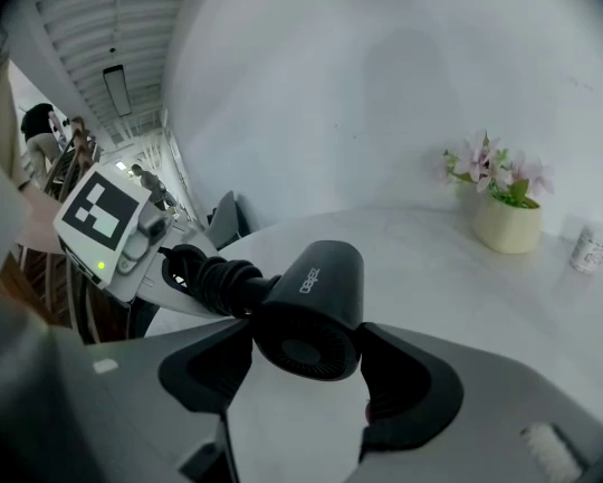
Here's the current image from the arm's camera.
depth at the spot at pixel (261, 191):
885 mm
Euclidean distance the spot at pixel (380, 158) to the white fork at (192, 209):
not found
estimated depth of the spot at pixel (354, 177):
472 mm
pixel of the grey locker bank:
not in frame
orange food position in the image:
no orange food in view
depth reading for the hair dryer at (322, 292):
88 mm
